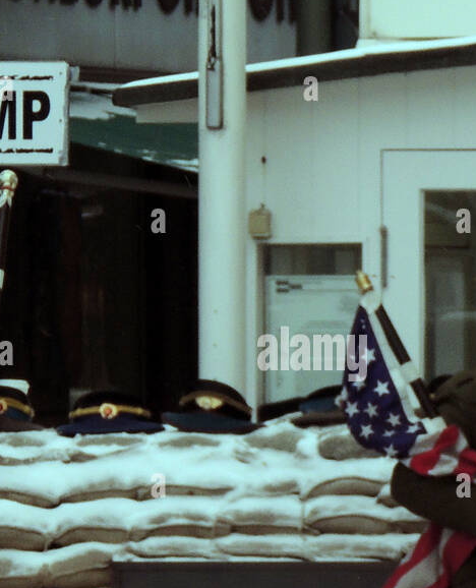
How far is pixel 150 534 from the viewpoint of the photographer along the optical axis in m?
15.9

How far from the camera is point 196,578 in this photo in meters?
15.9

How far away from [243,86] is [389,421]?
636 centimetres

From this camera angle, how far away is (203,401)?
16718mm

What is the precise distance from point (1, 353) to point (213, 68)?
866 cm

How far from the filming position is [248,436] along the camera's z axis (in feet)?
53.4

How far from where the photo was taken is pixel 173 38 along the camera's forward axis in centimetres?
3821

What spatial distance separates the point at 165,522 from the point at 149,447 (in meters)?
0.37

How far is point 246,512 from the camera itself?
15.9m

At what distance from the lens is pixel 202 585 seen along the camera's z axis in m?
15.9

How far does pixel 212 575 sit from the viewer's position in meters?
15.9

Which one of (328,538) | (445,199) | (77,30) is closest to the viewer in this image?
(328,538)

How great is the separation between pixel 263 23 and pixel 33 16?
425 centimetres

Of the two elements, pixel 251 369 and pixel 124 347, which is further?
pixel 124 347

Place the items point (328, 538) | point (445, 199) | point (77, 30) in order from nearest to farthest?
1. point (328, 538)
2. point (445, 199)
3. point (77, 30)

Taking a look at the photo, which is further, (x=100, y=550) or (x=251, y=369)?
(x=251, y=369)

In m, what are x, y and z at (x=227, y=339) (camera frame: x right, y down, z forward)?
(-0.04, 0.17, 20.96)

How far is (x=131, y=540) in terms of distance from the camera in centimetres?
1594

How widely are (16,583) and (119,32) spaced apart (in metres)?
21.6

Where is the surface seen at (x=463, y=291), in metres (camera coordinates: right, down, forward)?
(0.90, -0.01, 21.59)

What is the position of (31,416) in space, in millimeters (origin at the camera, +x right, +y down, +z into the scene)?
(-668, 396, 17538)

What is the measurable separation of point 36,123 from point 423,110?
440 cm

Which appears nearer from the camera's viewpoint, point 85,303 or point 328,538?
point 328,538
